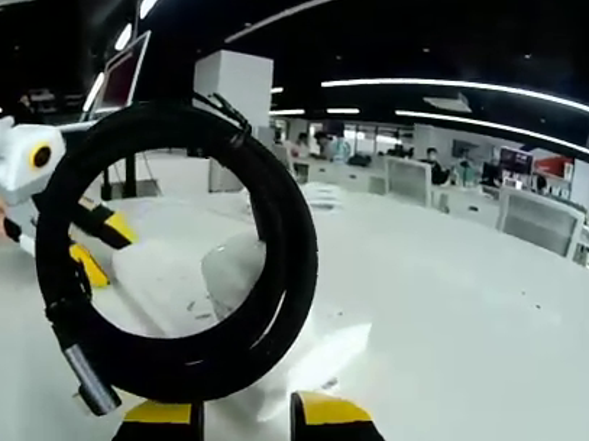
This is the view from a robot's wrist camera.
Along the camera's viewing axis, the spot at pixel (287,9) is 319.6 cm out.
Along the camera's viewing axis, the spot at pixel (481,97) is 418.9 cm out.
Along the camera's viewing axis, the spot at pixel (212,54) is 452.8 cm out.
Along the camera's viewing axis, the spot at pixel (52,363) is 12.1 cm out.
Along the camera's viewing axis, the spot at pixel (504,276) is 37.0 cm out.
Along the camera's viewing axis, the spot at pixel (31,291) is 18.7 cm out.
